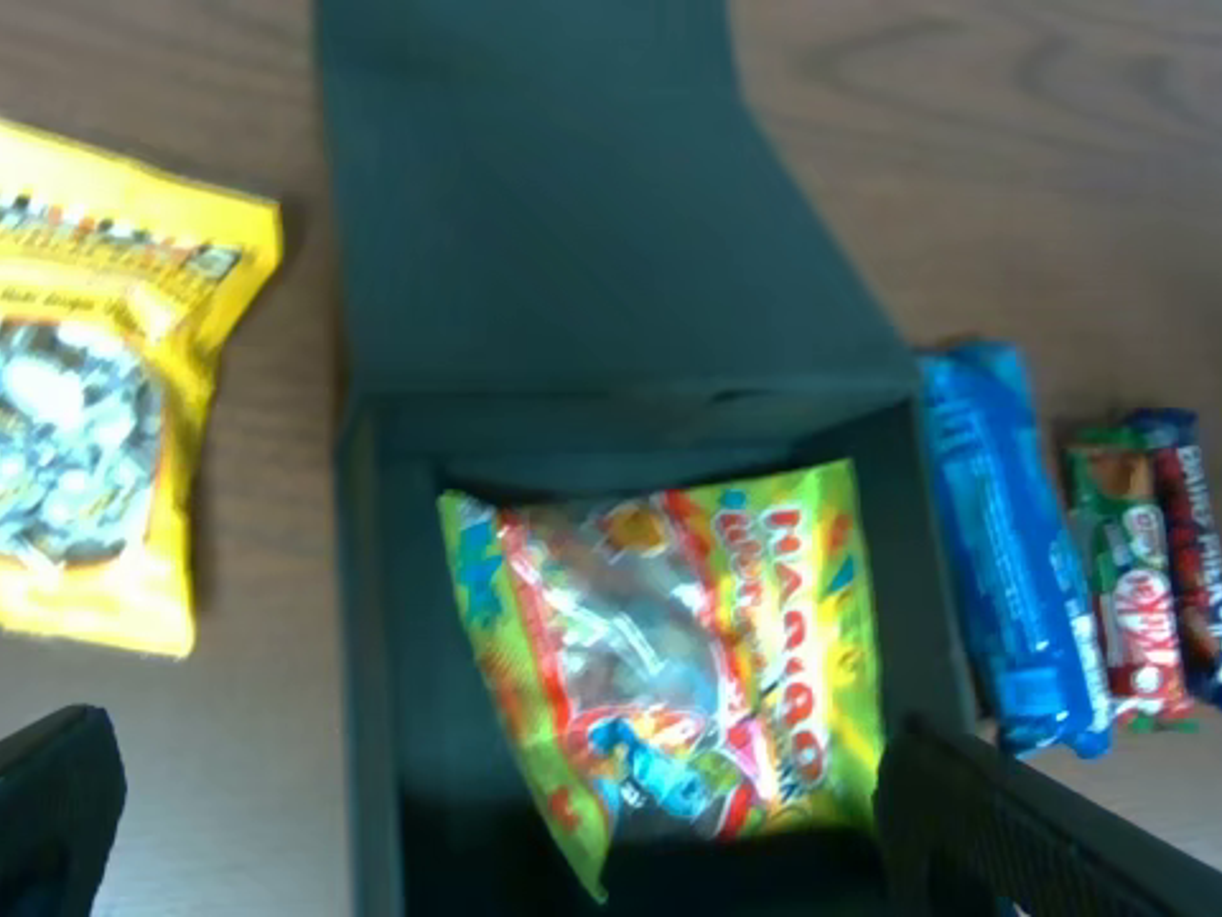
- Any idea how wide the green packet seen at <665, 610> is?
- 14.6 cm
